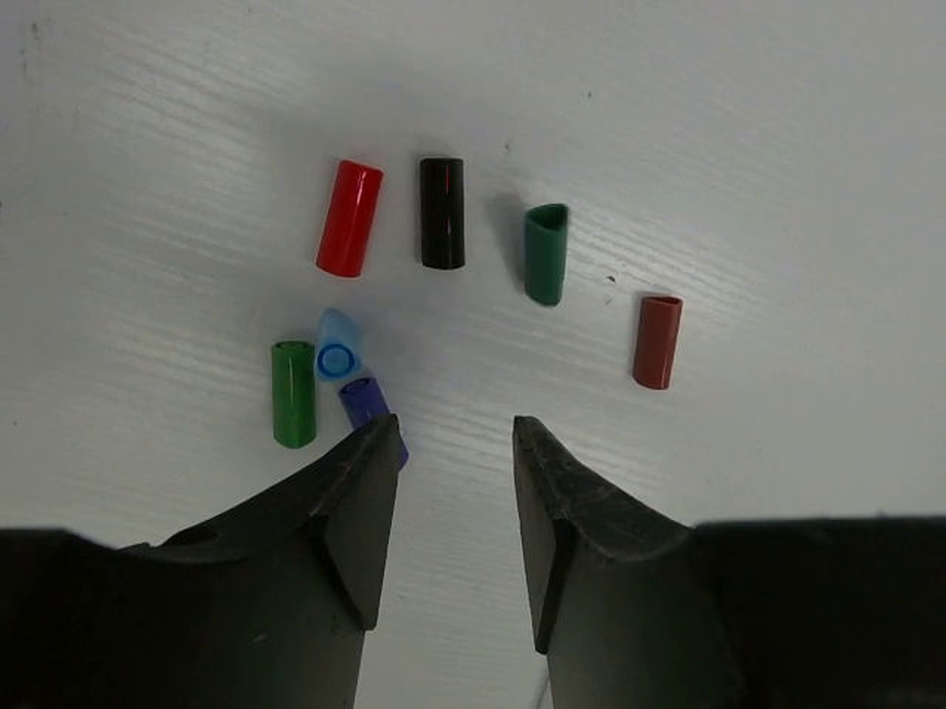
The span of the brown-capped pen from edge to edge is 1.2 cm.
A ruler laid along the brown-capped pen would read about 3.1 cm.
